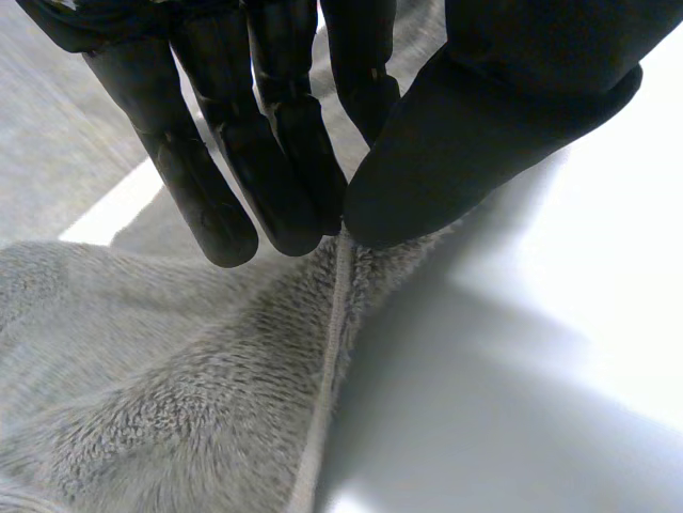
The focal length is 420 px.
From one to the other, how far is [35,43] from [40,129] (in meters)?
0.120

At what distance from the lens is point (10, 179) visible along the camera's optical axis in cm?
60.0

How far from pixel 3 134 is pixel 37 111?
5.5 cm

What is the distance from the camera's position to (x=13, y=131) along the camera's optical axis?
1.951 feet

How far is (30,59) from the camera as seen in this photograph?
59.4 cm

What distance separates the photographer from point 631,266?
0.219 m

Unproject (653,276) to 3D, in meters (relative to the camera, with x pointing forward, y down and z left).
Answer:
(0.214, 0.008, -0.160)

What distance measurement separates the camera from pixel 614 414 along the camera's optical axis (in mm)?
191

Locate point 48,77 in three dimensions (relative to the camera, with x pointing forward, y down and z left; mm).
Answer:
(610, -268, 432)

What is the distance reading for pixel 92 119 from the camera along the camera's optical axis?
0.652 meters

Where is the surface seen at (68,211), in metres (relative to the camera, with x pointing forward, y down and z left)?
(0.651, -0.077, 0.429)

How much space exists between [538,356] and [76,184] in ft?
2.297

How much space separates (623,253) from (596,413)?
87 mm

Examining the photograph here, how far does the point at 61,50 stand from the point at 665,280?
2.545 ft

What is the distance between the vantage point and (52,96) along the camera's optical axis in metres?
0.616

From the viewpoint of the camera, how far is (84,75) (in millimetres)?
637

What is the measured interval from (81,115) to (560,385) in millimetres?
731

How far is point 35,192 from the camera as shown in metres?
0.622
